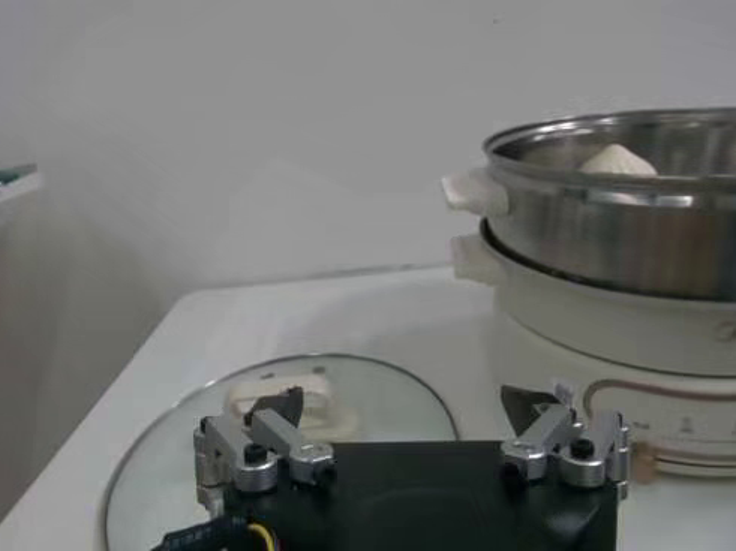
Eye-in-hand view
From this vantage point, how far off is the steamer at 673,226 in cm? Number only. 27.3
What's the distance from my viewpoint to the point at 125,192 in cm? Number only. 70.9
The bun at 616,160 — depth in cm? Number only. 44.0
Let me know the depth of the point at 342,119. Give it in cm. Number only. 66.7
